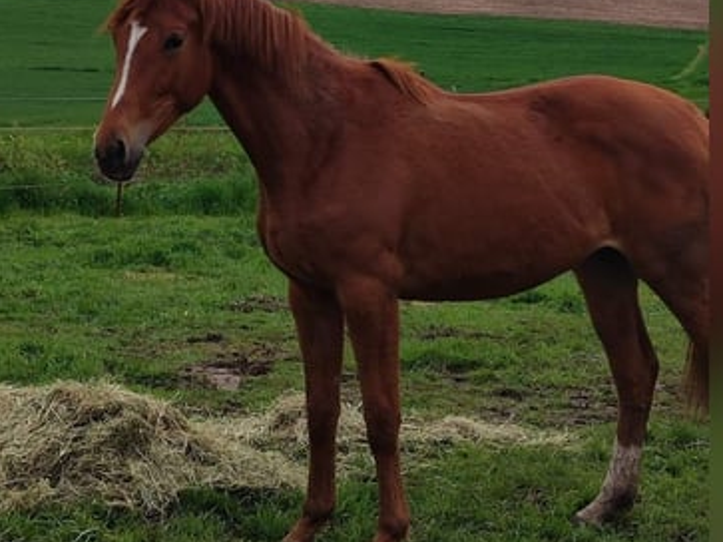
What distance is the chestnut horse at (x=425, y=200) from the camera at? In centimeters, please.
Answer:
460.6 cm
